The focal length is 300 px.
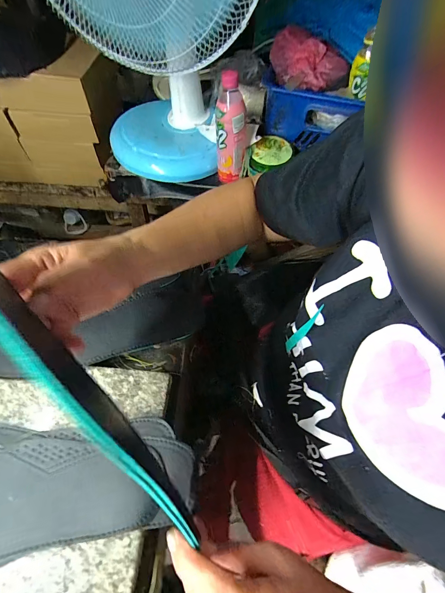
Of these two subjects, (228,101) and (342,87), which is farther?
(342,87)

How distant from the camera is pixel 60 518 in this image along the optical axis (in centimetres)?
25.6

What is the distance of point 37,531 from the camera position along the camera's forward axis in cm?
25.1

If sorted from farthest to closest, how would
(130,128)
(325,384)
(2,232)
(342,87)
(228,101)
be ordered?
(2,232) → (130,128) → (342,87) → (228,101) → (325,384)

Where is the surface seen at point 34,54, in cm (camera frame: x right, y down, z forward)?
(-43.9, -56.5, 69.7)

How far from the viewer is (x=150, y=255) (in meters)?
0.294

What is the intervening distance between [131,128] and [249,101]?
0.279 m

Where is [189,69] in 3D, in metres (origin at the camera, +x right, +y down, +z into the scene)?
(-0.057, -0.393, 0.516)

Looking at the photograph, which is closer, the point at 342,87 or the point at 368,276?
the point at 368,276

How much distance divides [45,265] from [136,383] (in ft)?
0.551

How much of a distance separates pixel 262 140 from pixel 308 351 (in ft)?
1.708

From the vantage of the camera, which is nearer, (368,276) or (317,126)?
(368,276)

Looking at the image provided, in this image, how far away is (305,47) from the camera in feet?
1.955

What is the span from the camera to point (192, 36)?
1.494 ft

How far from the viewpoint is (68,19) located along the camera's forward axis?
0.506 m

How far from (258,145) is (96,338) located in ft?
1.726

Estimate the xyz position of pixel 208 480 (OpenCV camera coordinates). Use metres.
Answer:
(-0.022, 0.285, 0.460)

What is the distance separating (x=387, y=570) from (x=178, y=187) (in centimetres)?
73.8

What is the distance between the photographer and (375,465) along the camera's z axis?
232 mm

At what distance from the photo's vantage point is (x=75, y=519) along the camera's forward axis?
0.839 feet

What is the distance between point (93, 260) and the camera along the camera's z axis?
23.2 centimetres

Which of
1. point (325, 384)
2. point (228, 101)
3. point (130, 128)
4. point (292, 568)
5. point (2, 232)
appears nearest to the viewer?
point (292, 568)

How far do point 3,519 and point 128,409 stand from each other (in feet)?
0.424
